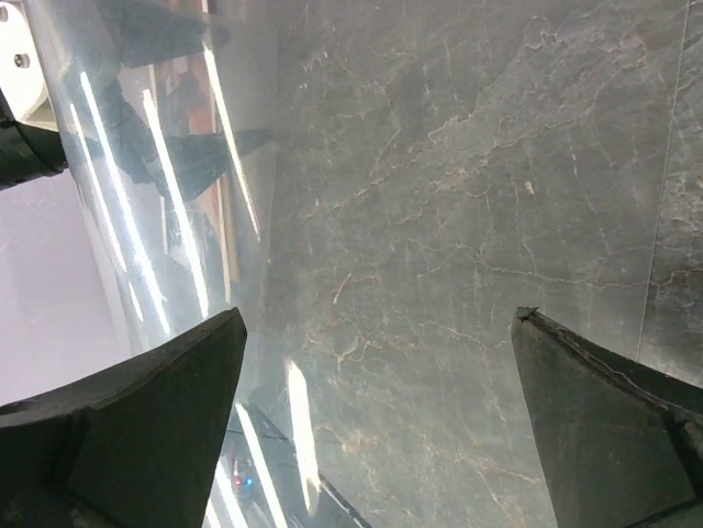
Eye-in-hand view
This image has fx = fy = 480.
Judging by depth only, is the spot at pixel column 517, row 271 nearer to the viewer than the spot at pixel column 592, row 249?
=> No
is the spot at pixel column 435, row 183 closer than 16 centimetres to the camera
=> No
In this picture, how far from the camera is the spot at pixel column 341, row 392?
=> 32.4 centimetres
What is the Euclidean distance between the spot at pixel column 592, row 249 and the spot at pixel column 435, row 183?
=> 8.1 centimetres
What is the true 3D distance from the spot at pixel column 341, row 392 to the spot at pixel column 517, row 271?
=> 18.1 centimetres
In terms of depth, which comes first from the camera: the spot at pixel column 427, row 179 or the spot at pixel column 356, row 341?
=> The spot at pixel column 427, row 179
